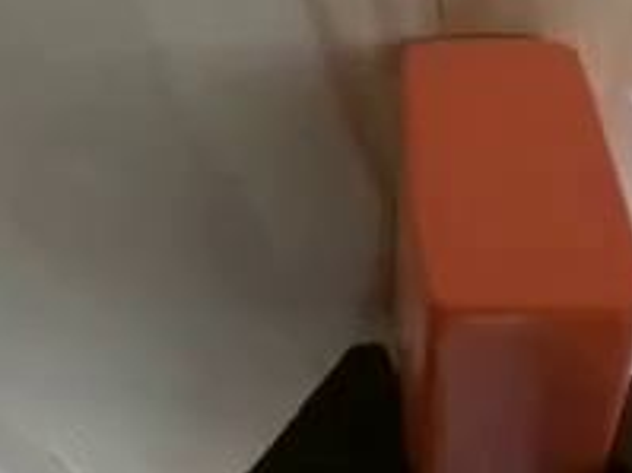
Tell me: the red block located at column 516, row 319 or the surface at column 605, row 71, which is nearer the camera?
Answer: The red block located at column 516, row 319 is closer to the camera.
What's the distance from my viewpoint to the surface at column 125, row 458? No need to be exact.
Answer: 13 cm or so.
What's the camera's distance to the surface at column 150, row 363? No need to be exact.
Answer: 12 cm, roughly.
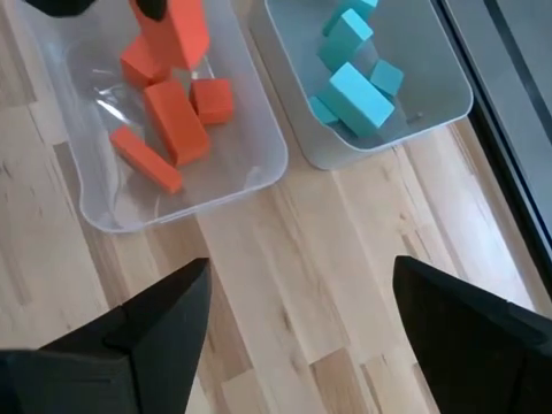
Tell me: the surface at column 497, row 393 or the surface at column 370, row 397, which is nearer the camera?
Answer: The surface at column 497, row 393 is closer to the camera.
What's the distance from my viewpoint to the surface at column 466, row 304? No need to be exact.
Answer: 7 cm or so.
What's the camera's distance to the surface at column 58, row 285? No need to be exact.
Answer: 28 cm, roughly.
